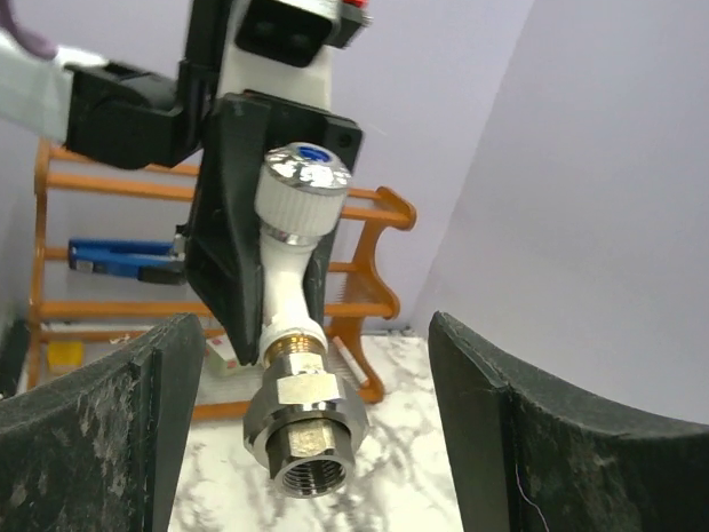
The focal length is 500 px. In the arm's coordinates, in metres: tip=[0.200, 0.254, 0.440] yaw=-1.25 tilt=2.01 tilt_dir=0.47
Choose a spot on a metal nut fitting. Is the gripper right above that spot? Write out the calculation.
Metal nut fitting: at (307, 423)
Where the gripper would land: (286, 400)
Gap right in the image ≈ 0.008 m
Gap up in the image ≈ -0.006 m
Image right, in the arm's axes = (cos(yaw), sin(yaw)) = (cos(-1.25), sin(-1.25)) = (0.315, -0.949)
Image up, in the arm's axes = (-sin(yaw), cos(yaw)) = (0.949, 0.315)
Move = gap right × image right + gap up × image up = 0.008 × (0.315, -0.949) + (-0.006) × (0.949, 0.315) = (-0.003, -0.009) m
New position = tip + move = (0.200, 0.254) + (-0.003, -0.009) = (0.197, 0.245) m
Distance to move = √((-0.003)² + (-0.009)²) = 0.009 m
Lined up (within 0.02 m)? 0.009 < 0.02, so yes
